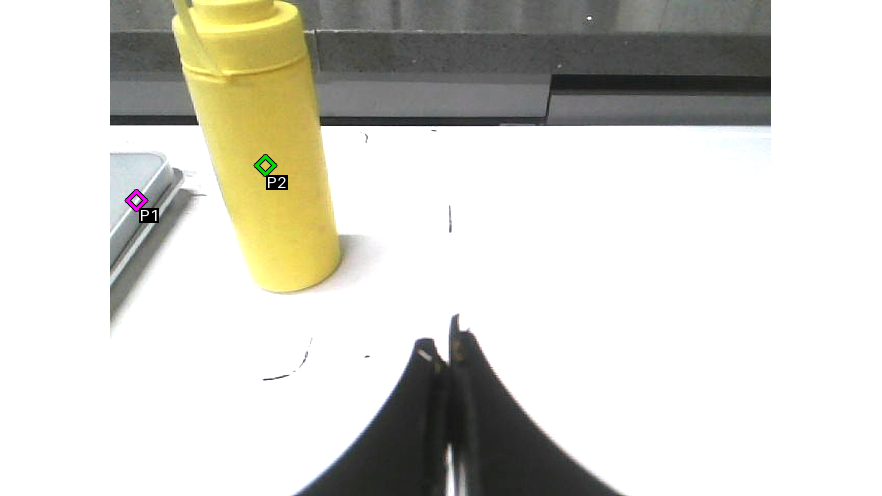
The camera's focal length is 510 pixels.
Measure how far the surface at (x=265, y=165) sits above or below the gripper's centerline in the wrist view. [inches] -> up by 0.4
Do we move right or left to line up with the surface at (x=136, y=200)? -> left
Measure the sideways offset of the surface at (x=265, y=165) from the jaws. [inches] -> left by 3.7
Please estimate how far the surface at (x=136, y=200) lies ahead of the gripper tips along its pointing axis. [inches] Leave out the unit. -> 9.2
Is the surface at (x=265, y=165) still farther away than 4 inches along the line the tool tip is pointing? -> Yes.
